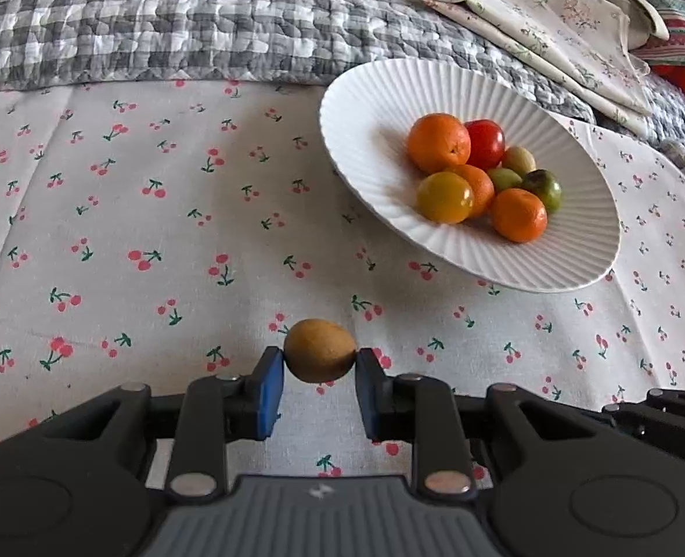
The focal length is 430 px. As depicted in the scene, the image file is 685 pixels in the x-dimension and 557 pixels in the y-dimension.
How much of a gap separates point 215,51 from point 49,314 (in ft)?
0.724

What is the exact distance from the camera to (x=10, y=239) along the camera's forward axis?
0.189 m

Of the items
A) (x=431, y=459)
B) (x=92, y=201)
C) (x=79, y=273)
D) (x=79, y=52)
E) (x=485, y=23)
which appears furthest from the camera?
(x=485, y=23)

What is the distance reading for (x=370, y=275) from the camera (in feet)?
0.754

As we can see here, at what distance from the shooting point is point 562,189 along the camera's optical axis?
285 millimetres

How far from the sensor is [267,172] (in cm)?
25.6

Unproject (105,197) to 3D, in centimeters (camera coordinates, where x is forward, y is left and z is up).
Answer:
(21.9, 13.6, 4.6)

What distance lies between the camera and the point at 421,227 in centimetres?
21.9

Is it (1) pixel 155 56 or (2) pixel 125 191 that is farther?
(1) pixel 155 56

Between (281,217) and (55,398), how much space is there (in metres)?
0.152

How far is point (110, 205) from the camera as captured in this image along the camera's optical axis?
0.712 feet

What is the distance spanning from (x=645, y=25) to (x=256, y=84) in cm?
56.6

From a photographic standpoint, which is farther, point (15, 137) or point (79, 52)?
point (79, 52)

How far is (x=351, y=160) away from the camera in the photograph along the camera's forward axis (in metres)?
0.233

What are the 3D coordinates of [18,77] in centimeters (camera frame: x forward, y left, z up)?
(24.2, 25.4, 15.6)

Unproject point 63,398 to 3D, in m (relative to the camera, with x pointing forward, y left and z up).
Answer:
(0.158, 0.122, -0.055)

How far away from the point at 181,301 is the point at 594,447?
18.2 centimetres

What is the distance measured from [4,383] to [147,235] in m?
0.109

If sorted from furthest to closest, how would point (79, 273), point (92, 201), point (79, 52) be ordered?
point (79, 52)
point (92, 201)
point (79, 273)

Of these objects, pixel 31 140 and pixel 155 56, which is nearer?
pixel 31 140

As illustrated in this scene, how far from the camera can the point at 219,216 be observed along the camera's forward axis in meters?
0.231

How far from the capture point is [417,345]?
0.215 meters

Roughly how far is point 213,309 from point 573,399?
0.658 feet
